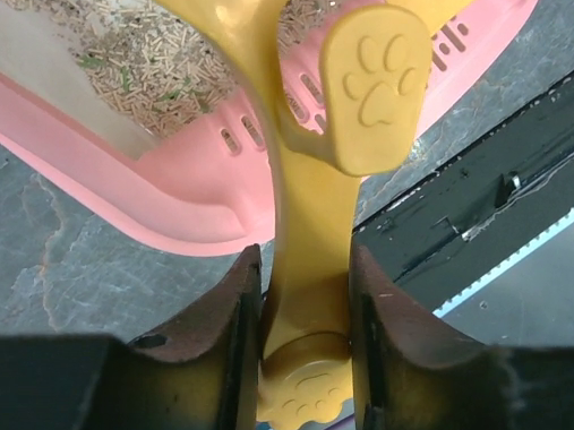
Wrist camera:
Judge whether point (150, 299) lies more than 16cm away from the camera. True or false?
true
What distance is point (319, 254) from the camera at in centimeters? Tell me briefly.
The scene depth at point (319, 254) is 11.5cm.
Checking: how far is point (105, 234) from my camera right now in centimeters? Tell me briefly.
The z-distance from the camera to point (105, 234) is 31.8cm.
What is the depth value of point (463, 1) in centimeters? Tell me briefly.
In this image, the depth of point (463, 1) is roughly 8.8cm.
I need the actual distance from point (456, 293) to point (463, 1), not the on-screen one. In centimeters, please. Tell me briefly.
The Euclidean distance from point (456, 293) to point (463, 1) measures 34.9cm.
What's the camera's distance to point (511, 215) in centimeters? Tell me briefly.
In camera coordinates, point (511, 215) has a depth of 37.3cm.
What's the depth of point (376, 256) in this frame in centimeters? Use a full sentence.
The distance between the camera and point (376, 256) comes out to 36.5cm.
